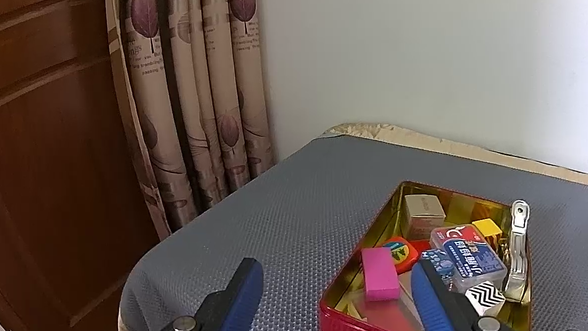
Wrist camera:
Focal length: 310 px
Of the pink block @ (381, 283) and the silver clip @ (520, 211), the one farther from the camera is the silver clip.
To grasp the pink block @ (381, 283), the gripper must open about 1.2 in.
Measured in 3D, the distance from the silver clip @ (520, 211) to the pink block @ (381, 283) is 8.0 in.
